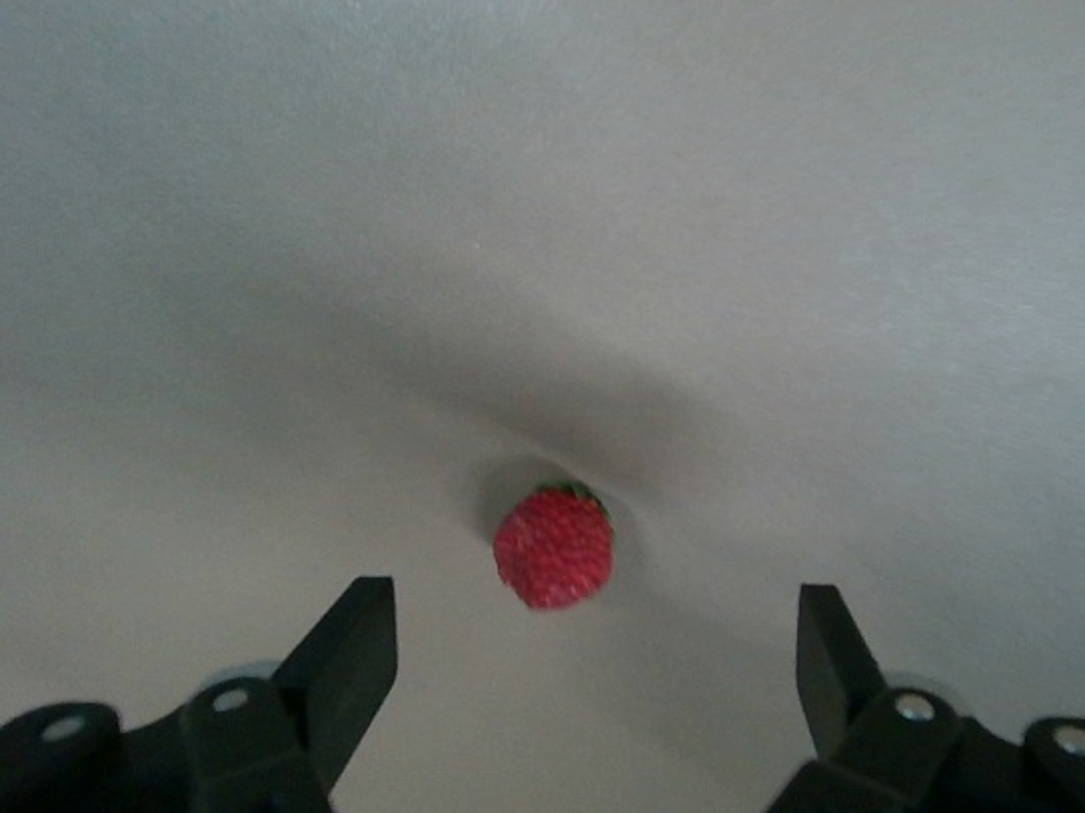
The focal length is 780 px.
The round red textured strawberry is approximately 3.2 cm in width.
Along the camera's viewing axis, the round red textured strawberry is 19.1 cm out.
